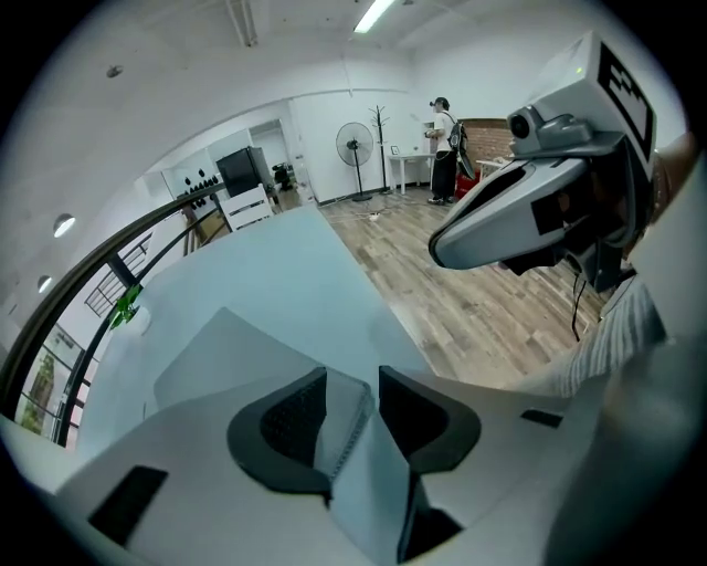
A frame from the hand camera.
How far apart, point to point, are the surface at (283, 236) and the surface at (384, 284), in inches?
40.0 in

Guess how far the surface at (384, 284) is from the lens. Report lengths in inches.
51.3 in

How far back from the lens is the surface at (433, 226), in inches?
75.2 in

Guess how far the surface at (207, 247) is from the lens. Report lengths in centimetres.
49.9 cm

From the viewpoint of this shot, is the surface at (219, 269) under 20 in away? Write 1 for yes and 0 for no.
1

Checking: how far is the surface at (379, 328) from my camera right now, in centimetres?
15.8 cm

